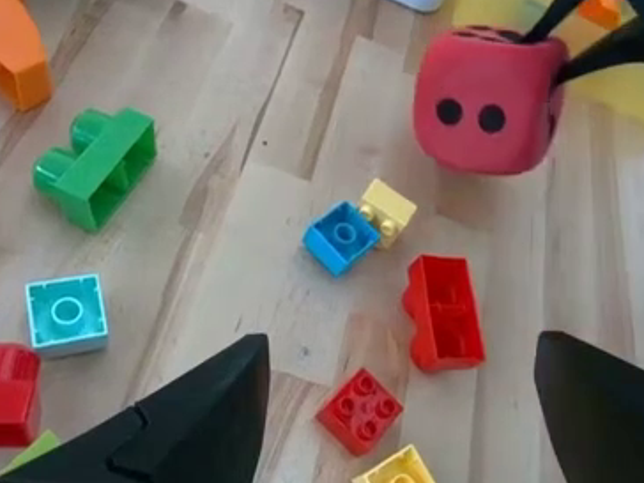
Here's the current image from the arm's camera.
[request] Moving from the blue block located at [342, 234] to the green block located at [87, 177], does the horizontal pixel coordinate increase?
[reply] no
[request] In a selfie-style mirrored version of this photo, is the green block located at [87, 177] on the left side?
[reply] no
